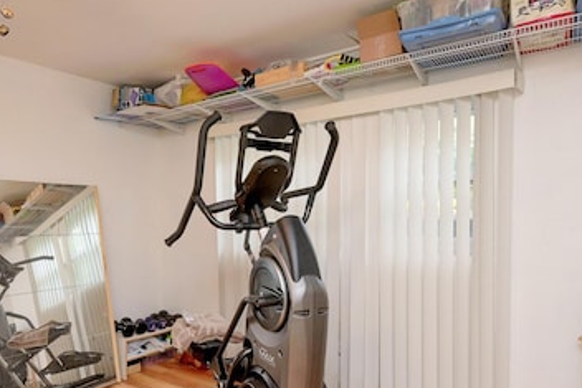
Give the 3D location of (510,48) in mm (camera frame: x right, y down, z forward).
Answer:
(1109, -730, 2381)

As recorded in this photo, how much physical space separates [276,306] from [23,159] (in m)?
2.37

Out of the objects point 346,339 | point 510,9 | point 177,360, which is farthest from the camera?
point 177,360

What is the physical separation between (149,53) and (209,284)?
77.8 inches

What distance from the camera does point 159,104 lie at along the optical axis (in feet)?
10.9

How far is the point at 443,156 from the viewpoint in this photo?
2532 mm

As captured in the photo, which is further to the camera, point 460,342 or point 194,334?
point 194,334

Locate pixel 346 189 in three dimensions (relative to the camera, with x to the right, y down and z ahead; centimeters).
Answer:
(35, -1, 287)

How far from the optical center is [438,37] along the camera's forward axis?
2.23 m

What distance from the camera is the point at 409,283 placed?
2.58 metres

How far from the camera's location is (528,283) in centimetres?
234

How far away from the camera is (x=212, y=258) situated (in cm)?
365

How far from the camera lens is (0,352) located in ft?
8.18

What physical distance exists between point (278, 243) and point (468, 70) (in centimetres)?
157

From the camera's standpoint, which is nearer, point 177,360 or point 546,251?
point 546,251

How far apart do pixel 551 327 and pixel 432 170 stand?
1037 mm

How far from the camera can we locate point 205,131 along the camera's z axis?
2135 mm

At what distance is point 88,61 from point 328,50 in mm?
1790

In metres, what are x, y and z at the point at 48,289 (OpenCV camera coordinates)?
(-1.84, 0.73, 2.85)

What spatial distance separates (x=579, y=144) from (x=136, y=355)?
330 cm

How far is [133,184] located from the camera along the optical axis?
376 cm

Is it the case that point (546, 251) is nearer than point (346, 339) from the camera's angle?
Yes

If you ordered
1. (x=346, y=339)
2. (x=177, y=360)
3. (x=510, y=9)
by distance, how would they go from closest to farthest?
(x=510, y=9) < (x=346, y=339) < (x=177, y=360)
